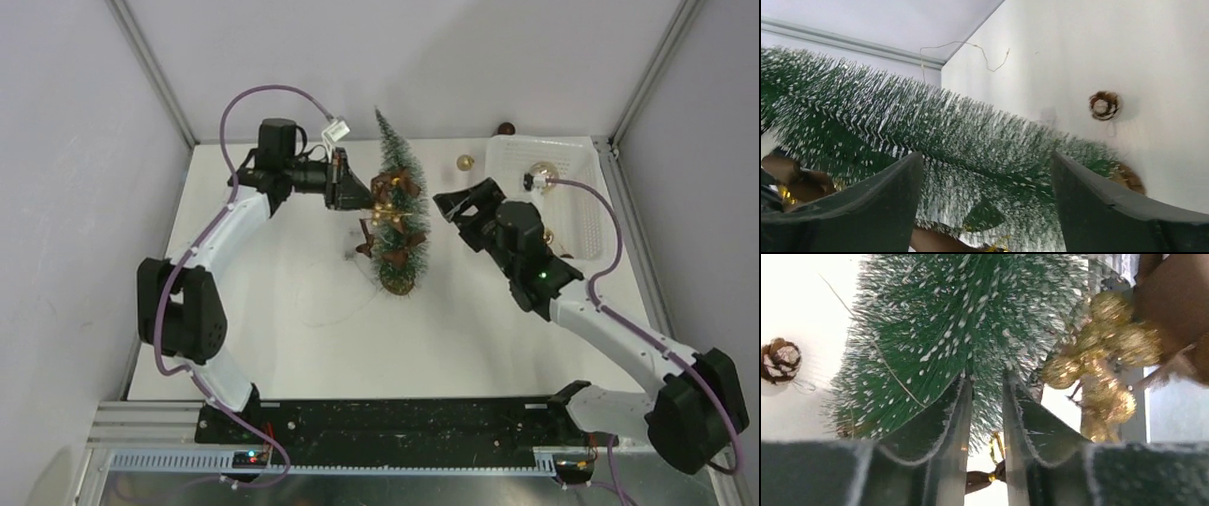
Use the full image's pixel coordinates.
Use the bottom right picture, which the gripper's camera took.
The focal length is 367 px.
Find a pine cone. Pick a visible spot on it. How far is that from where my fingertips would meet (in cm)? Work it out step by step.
Where the fingertips would meet: at (985, 377), depth ≈ 14.9 cm
Pine cone: at (777, 362), depth ≈ 31.5 cm
Forward = object depth − fingertip depth = 31.5 − 14.9 = 16.6 cm
Right of the fingertips ≈ -18.2 cm
Down from the fingertips ≈ 0.7 cm
Total distance = √(forward² + right² + down²) = √(16.6² + (-18.2)² + 0.7²) = 24.6 cm
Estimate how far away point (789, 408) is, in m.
0.326
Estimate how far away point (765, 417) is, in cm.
31.3
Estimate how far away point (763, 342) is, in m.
0.335
